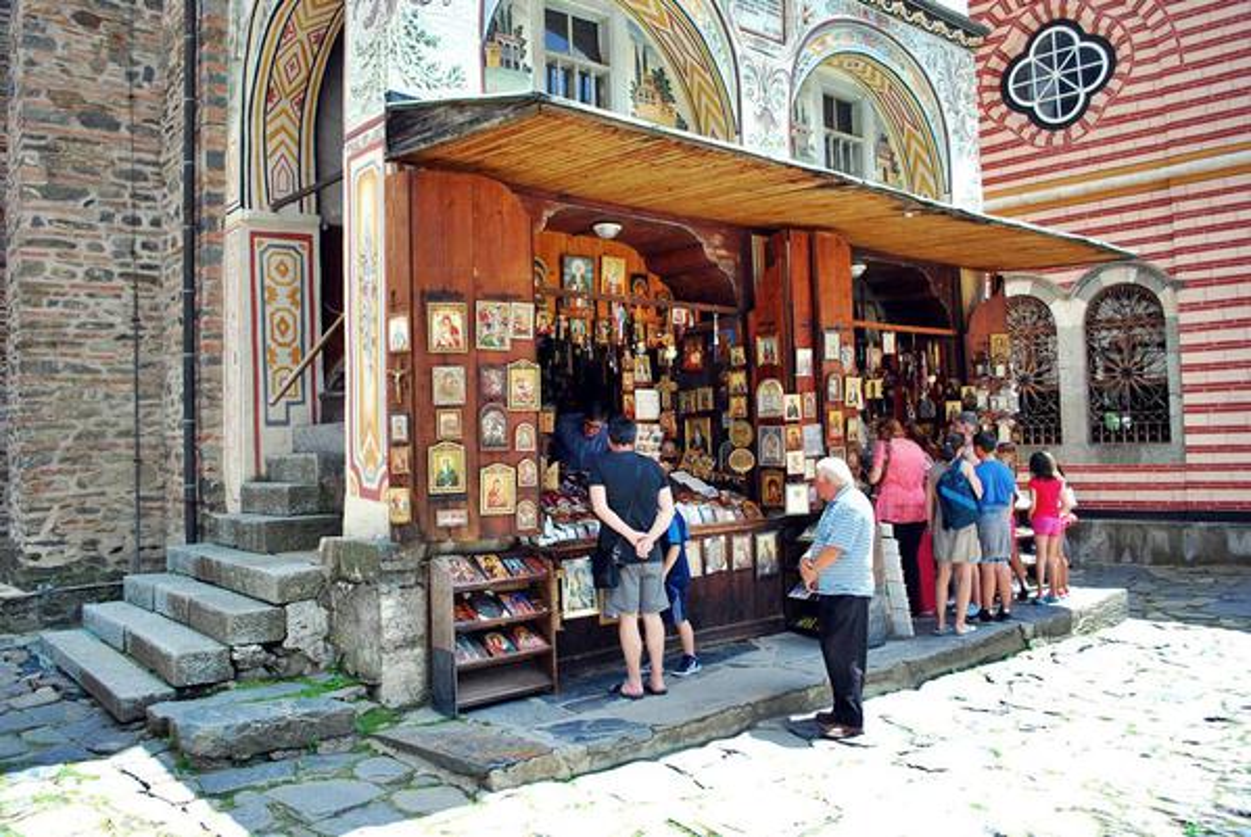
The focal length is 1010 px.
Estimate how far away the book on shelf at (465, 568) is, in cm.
595.7
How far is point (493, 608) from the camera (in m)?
6.08
